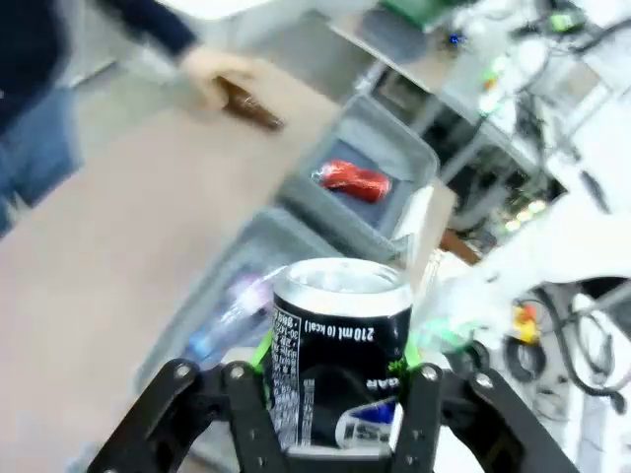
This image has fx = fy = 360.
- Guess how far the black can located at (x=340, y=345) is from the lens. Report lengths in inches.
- 4.2 in
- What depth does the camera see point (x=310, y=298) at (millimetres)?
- 109 mm
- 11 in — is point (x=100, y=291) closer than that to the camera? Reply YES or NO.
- NO
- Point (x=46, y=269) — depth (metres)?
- 0.404 m
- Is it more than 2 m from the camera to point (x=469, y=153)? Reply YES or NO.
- NO
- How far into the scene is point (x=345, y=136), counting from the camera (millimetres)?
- 719 mm
